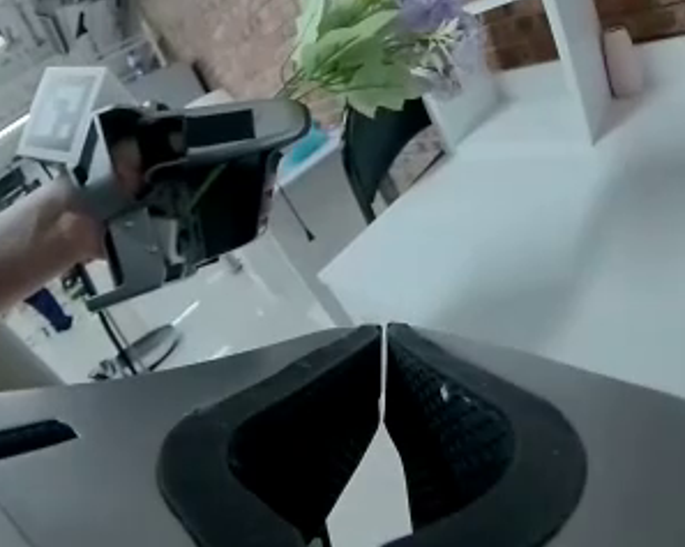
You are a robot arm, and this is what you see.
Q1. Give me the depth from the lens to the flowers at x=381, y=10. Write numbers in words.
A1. Six inches.

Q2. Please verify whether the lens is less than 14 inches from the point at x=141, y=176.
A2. Yes.

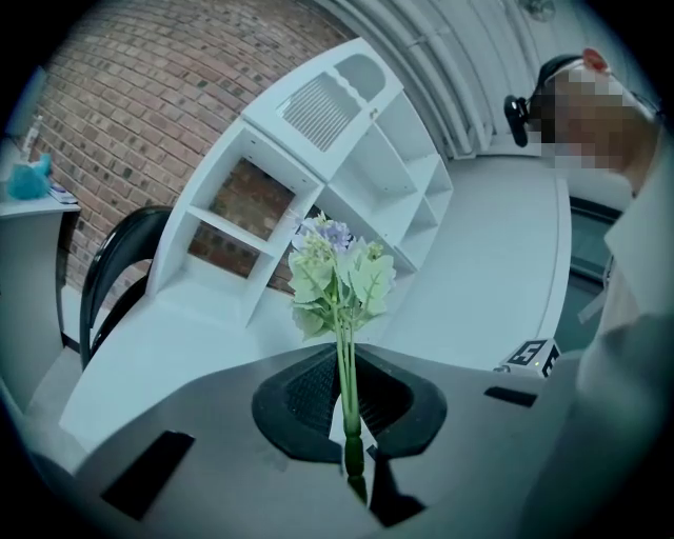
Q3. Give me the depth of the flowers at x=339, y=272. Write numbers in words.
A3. Five inches.

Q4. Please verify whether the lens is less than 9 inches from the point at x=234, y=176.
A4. No.

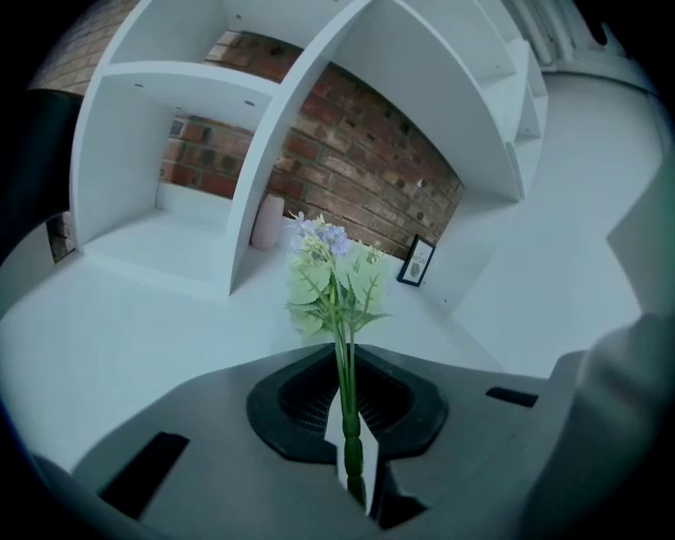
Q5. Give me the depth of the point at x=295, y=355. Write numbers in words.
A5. Three inches.

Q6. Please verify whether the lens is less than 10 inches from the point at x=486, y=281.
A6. No.

